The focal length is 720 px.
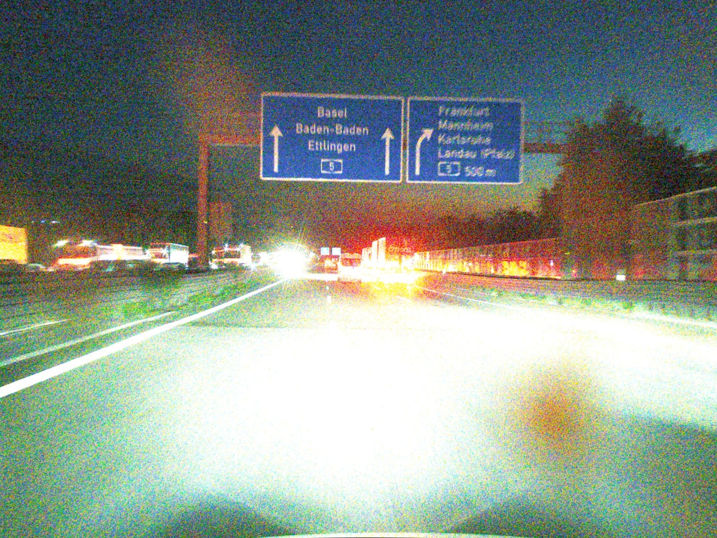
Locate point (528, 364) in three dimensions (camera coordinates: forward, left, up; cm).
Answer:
(1116, -263, -140)

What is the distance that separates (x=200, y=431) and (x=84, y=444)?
102 centimetres

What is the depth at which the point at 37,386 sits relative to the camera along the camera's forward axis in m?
8.76

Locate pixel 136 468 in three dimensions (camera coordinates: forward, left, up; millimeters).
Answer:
(5339, 1632, -1395)

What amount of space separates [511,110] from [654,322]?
1753 centimetres

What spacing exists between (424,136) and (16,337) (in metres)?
26.4

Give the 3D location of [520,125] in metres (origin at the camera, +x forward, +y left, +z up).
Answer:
(36.07, -8.13, 6.82)

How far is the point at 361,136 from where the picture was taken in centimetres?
3585

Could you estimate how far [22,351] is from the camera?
1157cm

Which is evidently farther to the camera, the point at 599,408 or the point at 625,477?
the point at 599,408

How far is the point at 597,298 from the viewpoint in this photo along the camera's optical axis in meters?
30.0

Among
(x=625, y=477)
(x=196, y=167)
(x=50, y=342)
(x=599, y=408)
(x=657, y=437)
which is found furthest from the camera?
(x=196, y=167)

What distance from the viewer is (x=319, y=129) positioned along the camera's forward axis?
35.7 m

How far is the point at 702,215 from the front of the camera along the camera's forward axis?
2410cm

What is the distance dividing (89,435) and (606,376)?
22.3 feet

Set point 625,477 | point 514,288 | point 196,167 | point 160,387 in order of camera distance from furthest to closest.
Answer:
1. point 514,288
2. point 196,167
3. point 160,387
4. point 625,477

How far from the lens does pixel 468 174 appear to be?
36.1 m

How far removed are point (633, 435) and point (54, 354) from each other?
9.05 metres

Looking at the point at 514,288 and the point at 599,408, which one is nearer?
the point at 599,408

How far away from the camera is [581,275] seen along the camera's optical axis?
38.3 meters

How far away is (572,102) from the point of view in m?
35.0

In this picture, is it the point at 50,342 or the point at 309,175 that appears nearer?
the point at 50,342

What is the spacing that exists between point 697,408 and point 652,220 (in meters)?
21.6
